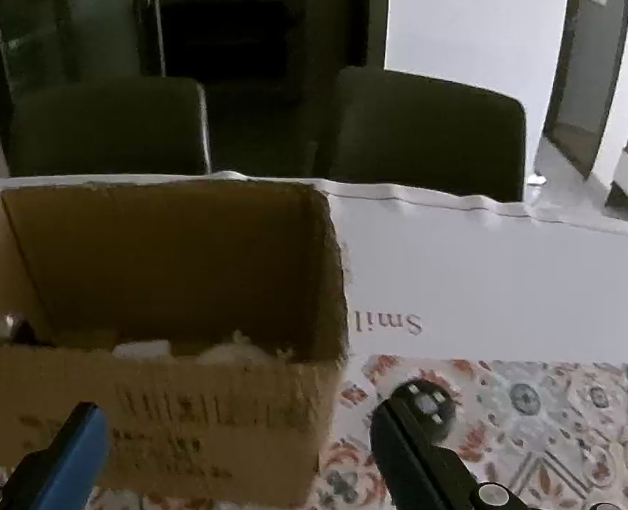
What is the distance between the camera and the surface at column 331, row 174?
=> around 76.8 cm
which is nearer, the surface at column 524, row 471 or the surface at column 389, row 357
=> the surface at column 524, row 471
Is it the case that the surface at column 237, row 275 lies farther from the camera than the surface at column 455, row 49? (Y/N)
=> N
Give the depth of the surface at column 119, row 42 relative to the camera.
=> around 130.1 cm
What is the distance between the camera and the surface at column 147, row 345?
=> around 32.3 cm
